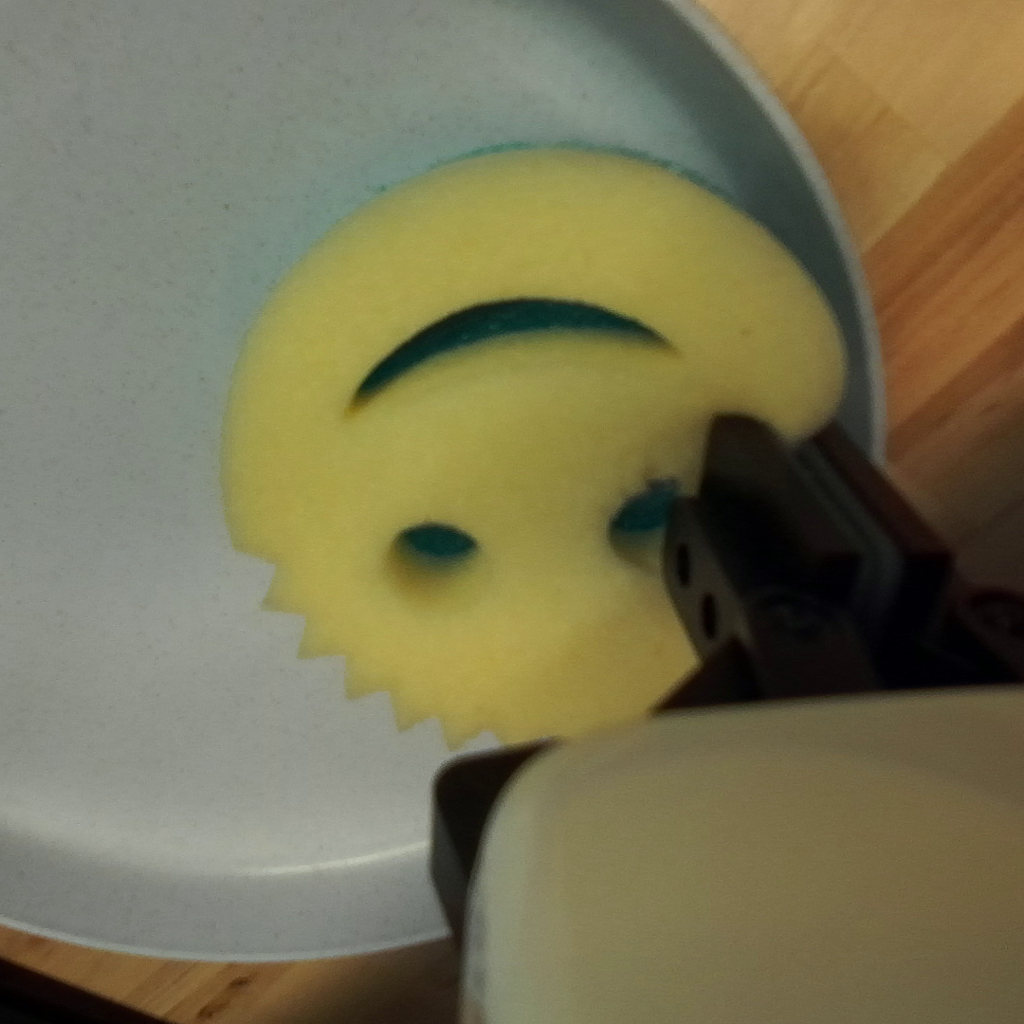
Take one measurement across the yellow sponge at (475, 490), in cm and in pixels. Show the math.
True size ≈ 9.5 cm
Edges: (365, 694), (654, 163)
Apparent size = √((654 - 365)² + (694 - 163)²) = 605 px
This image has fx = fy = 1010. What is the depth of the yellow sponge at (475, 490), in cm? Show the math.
Depth = focal length · true size / apparent size = 1010 · 9.5 / 605 = 15.9 cm
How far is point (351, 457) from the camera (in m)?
0.151
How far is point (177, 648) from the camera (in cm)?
23.2
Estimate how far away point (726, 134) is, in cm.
16.2
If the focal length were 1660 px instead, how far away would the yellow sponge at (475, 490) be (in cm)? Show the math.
Depth = focal length · true size / apparent size = 1660 · 9.5 / 605 = 26.1 cm
